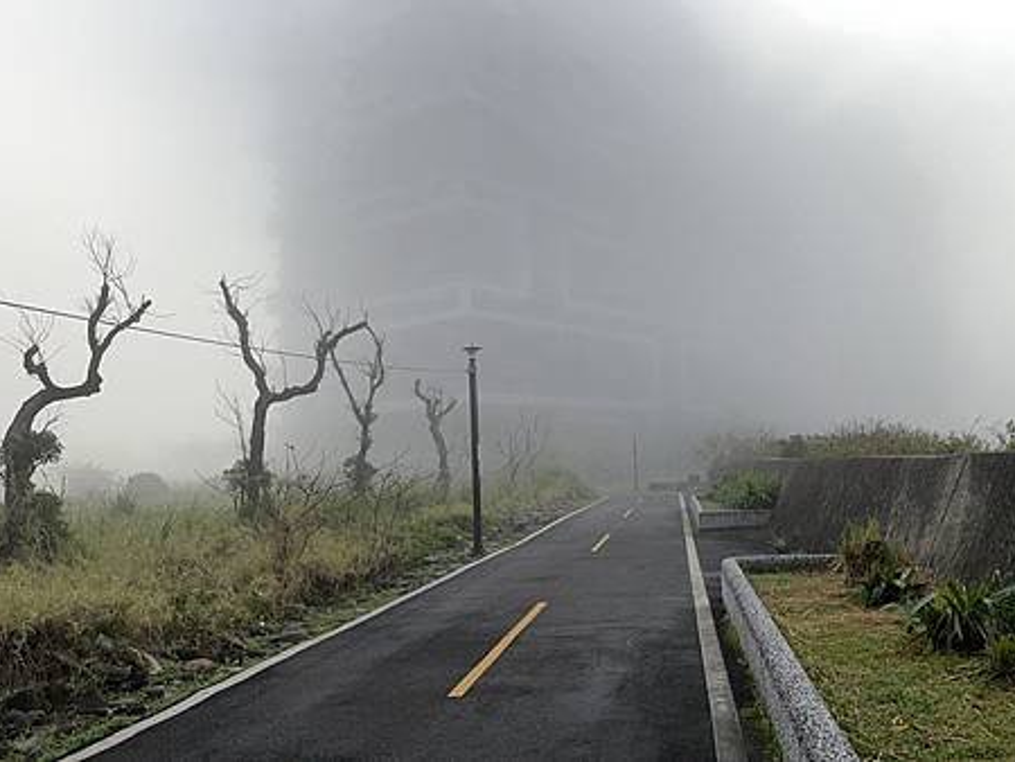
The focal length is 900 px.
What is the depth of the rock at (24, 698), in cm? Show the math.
Endpoints: (1, 703), (46, 696)
Real span: about 40.0 cm
Span in pixels = sqrt((46 - 1)^2 + (703 - 696)^2) = 46 px
Distance = focal length * real span / span in pixels = 900 * 40.0 / 46 = 782.6 cm
